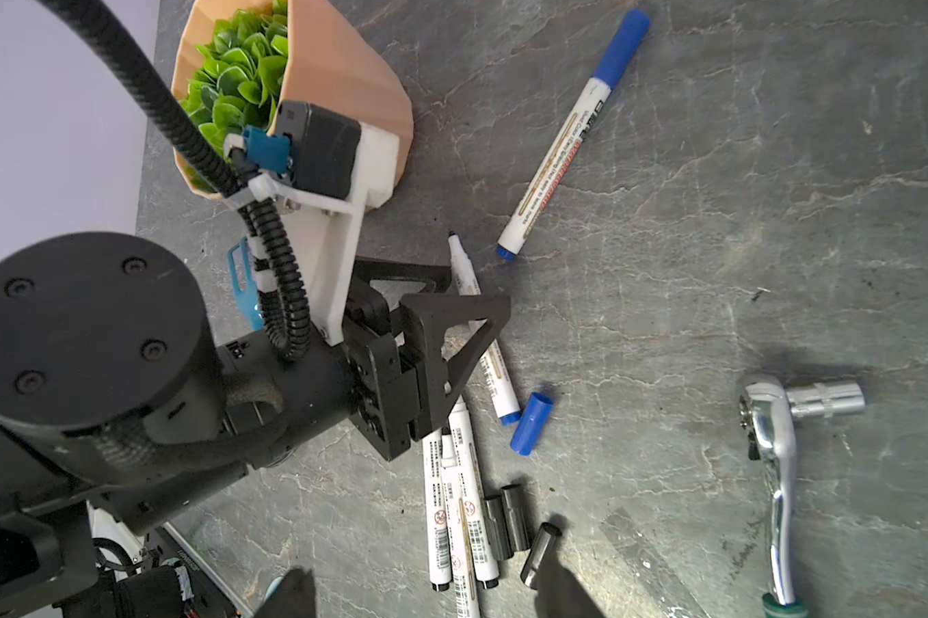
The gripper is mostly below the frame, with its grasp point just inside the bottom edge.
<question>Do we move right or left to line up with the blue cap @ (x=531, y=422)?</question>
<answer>Right</answer>
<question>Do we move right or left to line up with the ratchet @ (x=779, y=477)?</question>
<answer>Right</answer>
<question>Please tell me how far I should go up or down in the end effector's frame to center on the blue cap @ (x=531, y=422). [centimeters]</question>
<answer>Down: 7.9 centimeters</answer>
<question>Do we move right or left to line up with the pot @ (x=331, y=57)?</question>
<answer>Left</answer>
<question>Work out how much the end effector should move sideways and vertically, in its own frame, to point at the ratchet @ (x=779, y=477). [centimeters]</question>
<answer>Right: 14.9 centimeters and down: 5.1 centimeters</answer>
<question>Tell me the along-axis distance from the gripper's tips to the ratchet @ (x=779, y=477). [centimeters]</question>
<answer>8.3 centimeters</answer>
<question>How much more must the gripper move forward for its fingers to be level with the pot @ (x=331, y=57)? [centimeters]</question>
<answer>23.5 centimeters</answer>
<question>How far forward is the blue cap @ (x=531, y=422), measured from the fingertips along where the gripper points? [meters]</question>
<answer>0.157 meters</answer>
